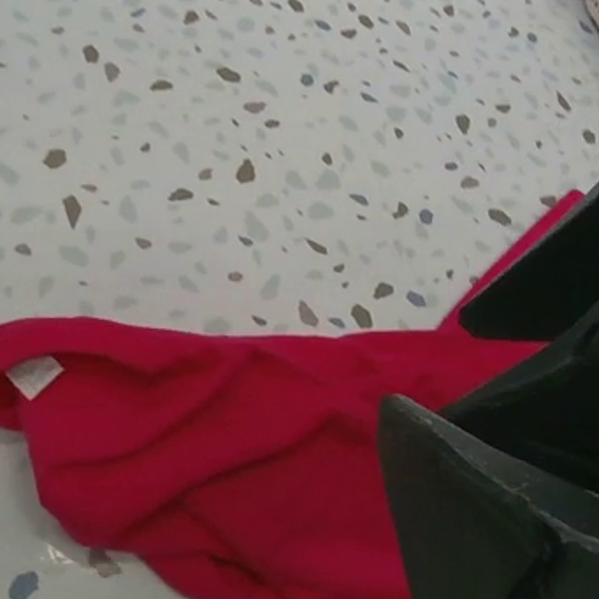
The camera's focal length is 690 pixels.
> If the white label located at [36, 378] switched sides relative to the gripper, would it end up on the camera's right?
yes
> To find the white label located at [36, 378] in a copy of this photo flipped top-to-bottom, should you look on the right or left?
left
